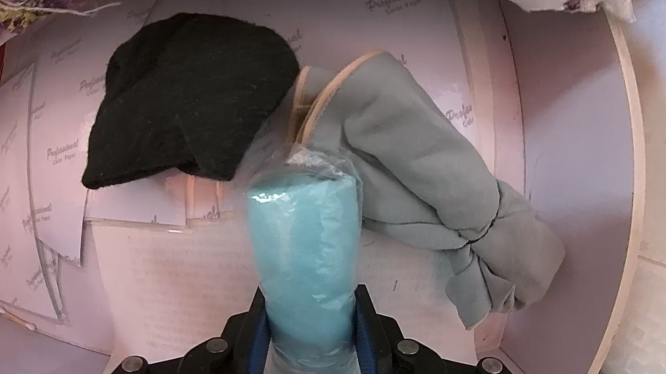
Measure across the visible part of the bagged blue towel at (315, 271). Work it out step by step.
True span ≈ 3.3 cm
Endpoints: (259, 275), (355, 269)
Span in the image = √((355 − 259)² + (275 − 269)²) = 96 px
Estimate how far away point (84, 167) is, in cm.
14.4
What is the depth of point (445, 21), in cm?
14.9
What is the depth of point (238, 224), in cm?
16.2
